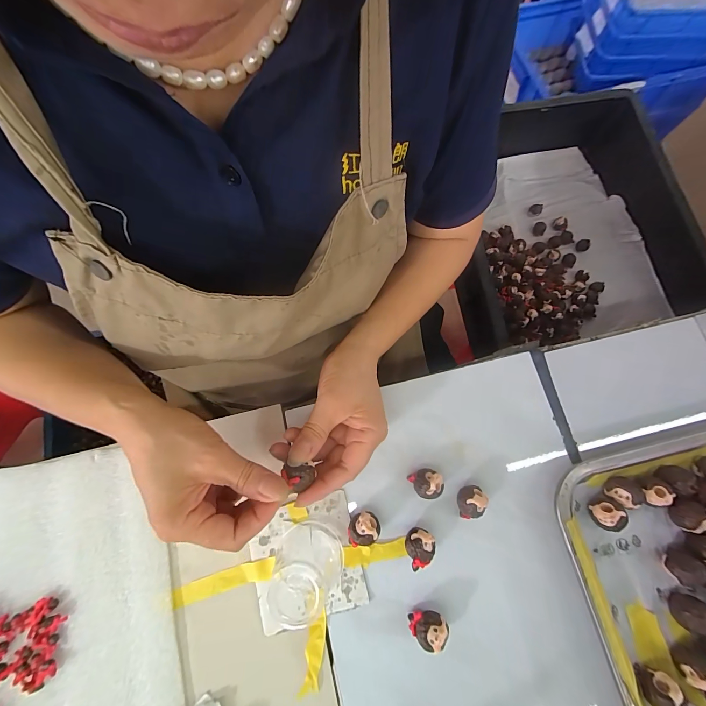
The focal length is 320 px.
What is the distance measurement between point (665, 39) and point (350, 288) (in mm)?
1309

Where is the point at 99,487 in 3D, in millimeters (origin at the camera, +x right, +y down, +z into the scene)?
(-226, 120, 287)

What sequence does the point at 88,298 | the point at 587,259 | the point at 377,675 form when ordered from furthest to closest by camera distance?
1. the point at 587,259
2. the point at 377,675
3. the point at 88,298

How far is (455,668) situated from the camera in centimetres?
25.8

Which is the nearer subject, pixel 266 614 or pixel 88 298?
pixel 88 298

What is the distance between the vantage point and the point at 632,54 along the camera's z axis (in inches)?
35.69

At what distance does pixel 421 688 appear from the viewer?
0.846 ft

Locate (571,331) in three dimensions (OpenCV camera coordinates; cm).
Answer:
(42.2, -4.1, 62.1)

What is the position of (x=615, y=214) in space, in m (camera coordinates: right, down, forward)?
(0.551, -0.291, 0.676)

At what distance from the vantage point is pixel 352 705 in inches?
10.05

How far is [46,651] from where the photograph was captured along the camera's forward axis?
0.836 feet

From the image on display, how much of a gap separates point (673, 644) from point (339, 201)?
17.13 inches

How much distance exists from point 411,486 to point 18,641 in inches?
13.36

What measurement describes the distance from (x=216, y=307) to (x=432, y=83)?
0.176 m

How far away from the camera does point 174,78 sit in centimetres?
14.6

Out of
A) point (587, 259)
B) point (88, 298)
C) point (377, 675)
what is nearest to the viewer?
point (88, 298)

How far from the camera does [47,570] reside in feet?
0.891

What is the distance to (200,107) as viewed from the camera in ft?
0.518

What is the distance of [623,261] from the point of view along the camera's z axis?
652mm

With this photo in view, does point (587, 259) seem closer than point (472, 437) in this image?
No

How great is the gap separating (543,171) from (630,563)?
2.525 feet

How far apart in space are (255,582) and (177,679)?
0.088 meters
